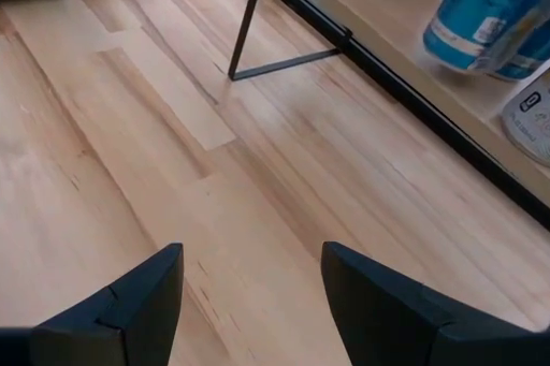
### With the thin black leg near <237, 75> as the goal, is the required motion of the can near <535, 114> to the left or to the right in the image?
left

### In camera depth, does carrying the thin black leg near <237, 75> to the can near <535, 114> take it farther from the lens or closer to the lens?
closer

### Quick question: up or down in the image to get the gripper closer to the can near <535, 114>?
up

